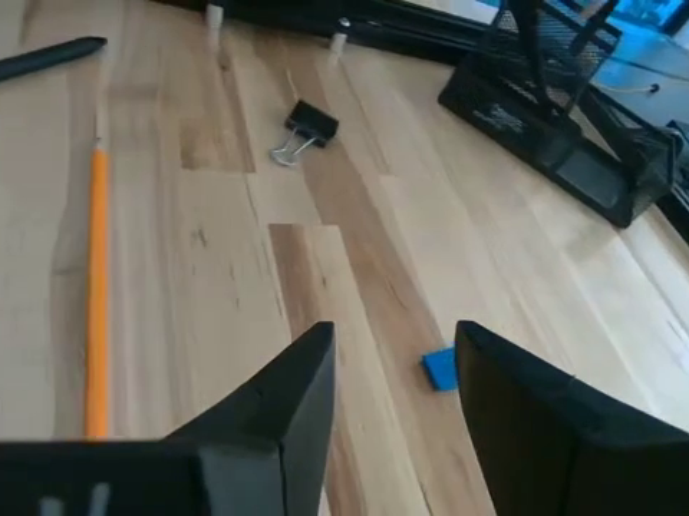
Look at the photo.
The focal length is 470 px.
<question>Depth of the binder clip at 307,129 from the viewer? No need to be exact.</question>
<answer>317 millimetres.</answer>
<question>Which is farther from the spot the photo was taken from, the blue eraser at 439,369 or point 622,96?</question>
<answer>Point 622,96.</answer>
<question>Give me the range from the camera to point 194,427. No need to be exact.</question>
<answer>62 millimetres.</answer>
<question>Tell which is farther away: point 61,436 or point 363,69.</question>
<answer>Point 363,69.</answer>
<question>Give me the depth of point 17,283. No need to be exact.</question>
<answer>200 millimetres.</answer>
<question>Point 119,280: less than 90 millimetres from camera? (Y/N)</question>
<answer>N.</answer>
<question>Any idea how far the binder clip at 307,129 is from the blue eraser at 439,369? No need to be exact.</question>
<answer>179 millimetres.</answer>
